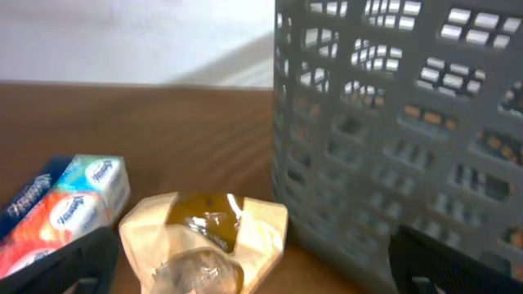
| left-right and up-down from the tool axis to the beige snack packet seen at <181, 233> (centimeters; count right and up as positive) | (-6.7, -9.0) |
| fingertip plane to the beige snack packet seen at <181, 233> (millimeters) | 97 |
